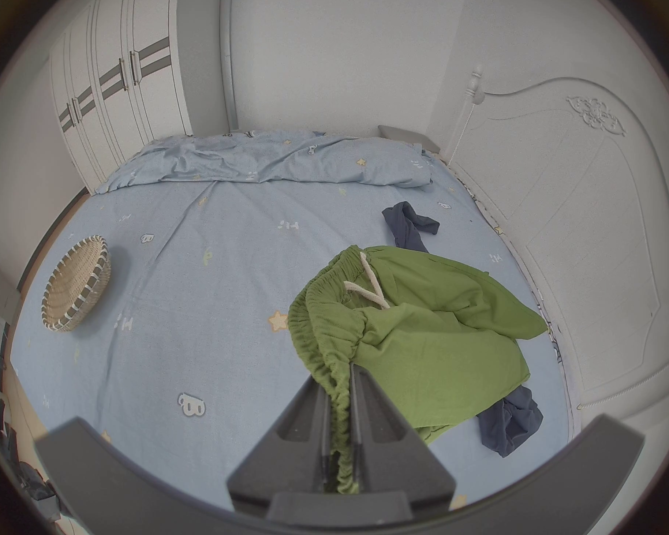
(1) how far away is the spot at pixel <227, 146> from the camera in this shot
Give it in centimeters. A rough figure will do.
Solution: About 65 cm.
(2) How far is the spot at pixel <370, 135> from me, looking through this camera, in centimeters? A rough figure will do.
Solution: About 132 cm.
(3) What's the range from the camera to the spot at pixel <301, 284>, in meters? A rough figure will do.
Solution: About 0.36 m.
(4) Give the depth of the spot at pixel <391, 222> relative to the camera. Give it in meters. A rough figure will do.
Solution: About 0.46 m.
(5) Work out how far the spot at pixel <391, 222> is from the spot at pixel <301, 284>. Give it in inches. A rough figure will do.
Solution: About 11 in.
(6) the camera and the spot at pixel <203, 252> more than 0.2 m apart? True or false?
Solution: True.
